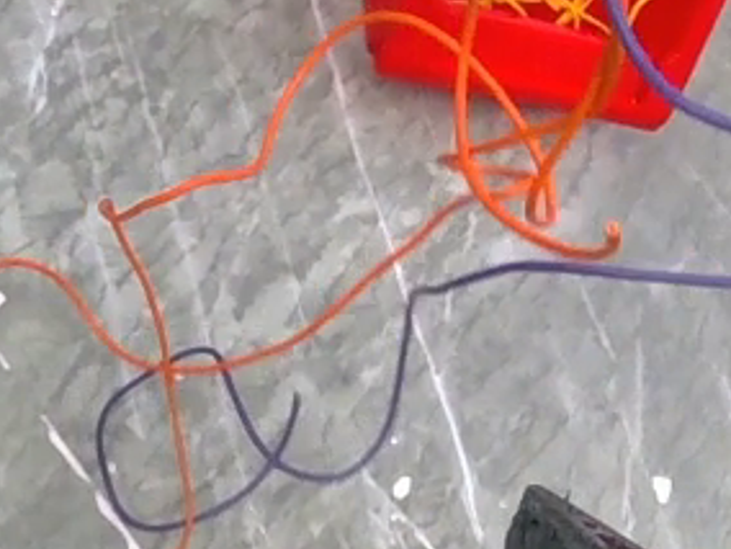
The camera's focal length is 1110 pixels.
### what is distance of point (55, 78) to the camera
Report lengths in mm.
360

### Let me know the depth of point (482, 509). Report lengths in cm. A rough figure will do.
37

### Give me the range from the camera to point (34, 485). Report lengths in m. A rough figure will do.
0.31

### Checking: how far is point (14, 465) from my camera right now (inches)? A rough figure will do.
12

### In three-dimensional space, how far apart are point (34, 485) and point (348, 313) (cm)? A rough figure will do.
12

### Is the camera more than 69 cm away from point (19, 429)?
No.

